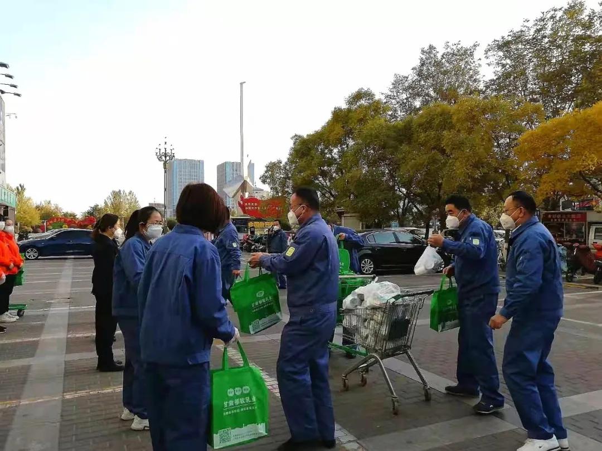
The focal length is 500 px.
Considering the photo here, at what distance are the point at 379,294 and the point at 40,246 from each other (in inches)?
932

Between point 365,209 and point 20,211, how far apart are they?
175 ft

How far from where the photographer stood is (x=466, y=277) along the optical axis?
440 centimetres

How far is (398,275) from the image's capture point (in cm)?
1677

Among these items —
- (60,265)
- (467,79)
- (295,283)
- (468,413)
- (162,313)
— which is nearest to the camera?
(162,313)

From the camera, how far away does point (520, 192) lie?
3846mm

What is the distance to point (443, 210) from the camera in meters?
22.8

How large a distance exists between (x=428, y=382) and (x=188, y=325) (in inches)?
137

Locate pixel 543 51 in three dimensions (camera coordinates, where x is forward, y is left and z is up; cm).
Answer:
(2081, -1017, 730)

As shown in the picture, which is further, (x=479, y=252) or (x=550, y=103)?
(x=550, y=103)

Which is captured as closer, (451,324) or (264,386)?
(264,386)

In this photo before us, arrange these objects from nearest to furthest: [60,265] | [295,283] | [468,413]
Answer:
[295,283]
[468,413]
[60,265]

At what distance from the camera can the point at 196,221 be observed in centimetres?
261

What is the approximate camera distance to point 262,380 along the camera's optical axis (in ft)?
9.15

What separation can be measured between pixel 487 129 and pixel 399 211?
32.4 feet

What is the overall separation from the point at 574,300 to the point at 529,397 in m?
8.82

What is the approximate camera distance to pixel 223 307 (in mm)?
2549

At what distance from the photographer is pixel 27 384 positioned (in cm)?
524

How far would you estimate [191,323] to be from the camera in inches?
98.0

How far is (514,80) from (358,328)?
21640 mm

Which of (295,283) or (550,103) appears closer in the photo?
(295,283)

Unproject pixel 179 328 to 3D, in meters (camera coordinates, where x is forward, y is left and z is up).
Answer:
(2.46, 0.60, -0.51)

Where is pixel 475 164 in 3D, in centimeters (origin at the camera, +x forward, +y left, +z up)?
(1870, -657, 229)
